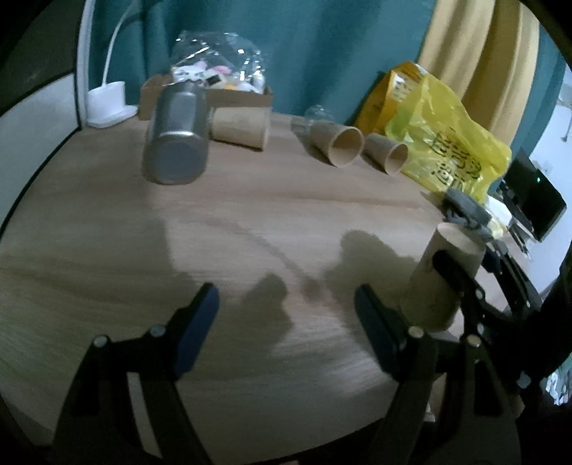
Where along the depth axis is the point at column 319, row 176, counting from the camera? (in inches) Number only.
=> 12.6
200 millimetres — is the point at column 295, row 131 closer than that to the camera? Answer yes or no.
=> no
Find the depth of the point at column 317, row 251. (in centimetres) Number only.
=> 21.5
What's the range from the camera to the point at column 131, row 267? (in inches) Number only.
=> 5.8
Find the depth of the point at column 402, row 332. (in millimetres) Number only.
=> 74
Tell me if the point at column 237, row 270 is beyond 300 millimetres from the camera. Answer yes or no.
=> no
